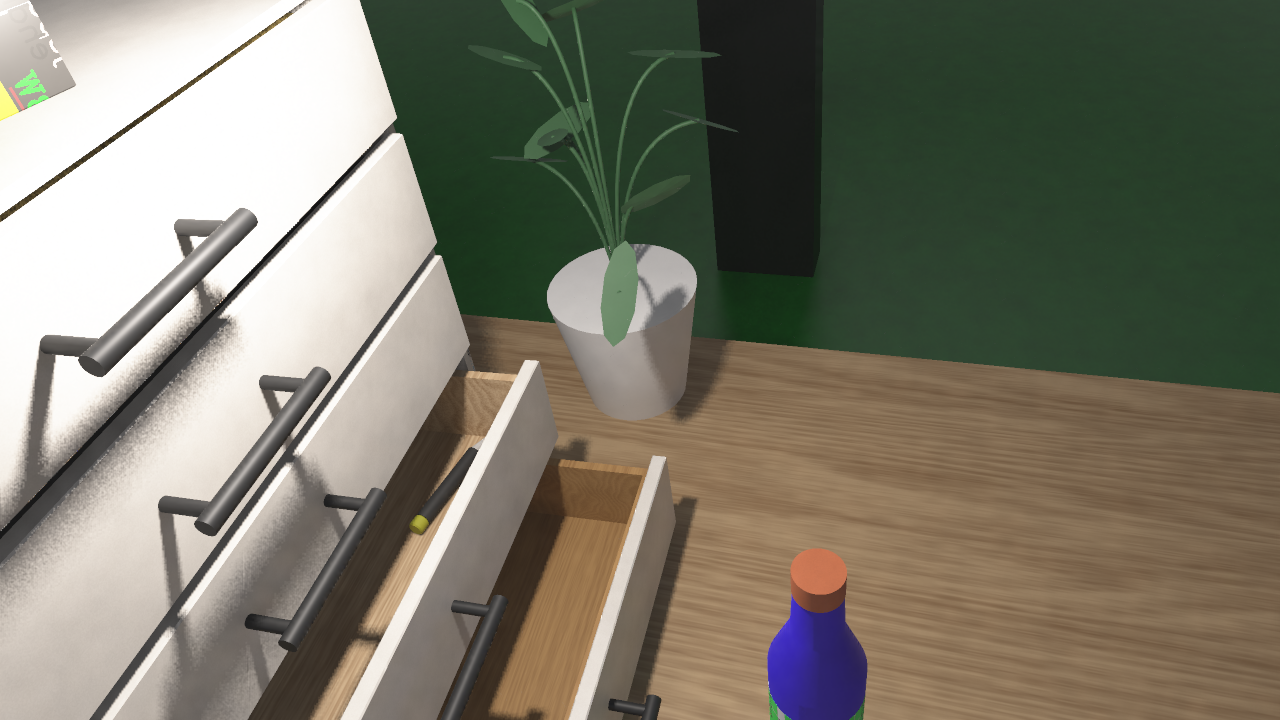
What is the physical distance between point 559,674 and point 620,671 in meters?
0.07

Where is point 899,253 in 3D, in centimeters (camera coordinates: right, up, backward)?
(64.7, 26.5, -219.6)

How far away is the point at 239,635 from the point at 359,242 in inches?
9.33

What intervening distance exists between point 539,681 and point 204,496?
0.34 metres

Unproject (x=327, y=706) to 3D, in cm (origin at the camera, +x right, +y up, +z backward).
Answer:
(-20.8, -23.1, -58.7)

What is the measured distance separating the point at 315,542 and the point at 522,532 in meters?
0.29

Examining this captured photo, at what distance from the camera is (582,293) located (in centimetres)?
86.3

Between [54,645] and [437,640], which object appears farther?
[437,640]

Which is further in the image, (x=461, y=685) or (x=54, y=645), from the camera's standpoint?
(x=461, y=685)

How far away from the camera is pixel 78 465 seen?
37.4cm

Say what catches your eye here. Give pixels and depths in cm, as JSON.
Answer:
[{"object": "marker", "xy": [444, 490], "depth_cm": 70.7}]

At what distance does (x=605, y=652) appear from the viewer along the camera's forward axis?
0.61 meters

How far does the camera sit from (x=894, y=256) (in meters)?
2.19

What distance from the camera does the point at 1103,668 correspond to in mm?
654

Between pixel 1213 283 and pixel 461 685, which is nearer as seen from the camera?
pixel 461 685

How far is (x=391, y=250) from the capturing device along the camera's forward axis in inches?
23.03

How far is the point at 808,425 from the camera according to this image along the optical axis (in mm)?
877

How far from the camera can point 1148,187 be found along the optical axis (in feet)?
7.49
